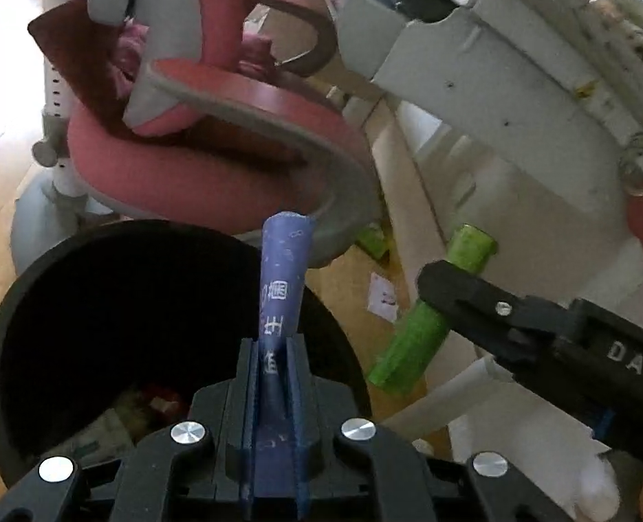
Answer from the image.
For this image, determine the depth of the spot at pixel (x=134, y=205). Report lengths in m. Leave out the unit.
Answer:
0.439
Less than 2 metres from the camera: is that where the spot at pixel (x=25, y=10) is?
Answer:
yes
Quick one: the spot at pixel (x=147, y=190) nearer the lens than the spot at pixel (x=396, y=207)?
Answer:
yes
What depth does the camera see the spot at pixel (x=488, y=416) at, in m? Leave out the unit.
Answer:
0.692
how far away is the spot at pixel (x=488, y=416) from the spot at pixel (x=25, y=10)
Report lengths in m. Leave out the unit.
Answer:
2.070
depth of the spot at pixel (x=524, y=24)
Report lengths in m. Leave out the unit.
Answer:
0.190
